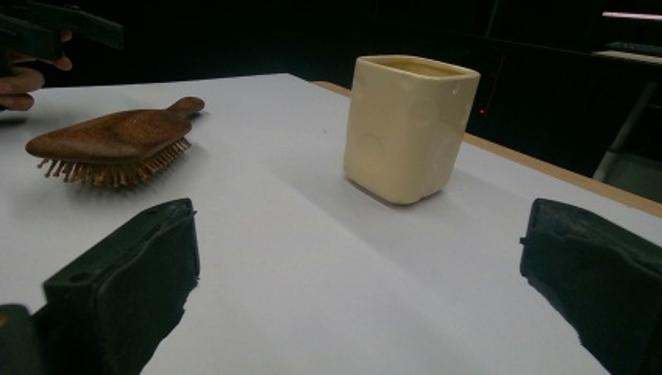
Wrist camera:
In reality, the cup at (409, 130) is 10 centimetres wide.
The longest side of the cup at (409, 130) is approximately 14 centimetres.
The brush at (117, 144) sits 25 centimetres from the camera.
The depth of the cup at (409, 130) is 25 centimetres.
